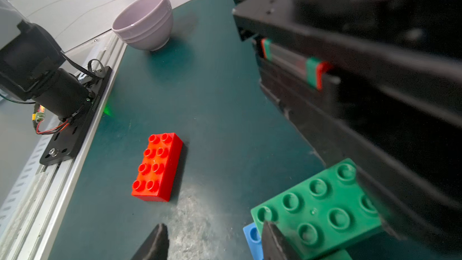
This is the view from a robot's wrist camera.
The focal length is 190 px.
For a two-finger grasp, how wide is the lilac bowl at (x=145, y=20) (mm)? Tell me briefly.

Roughly 106 mm.

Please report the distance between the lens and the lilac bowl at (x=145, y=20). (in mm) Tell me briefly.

Approximately 317 mm.

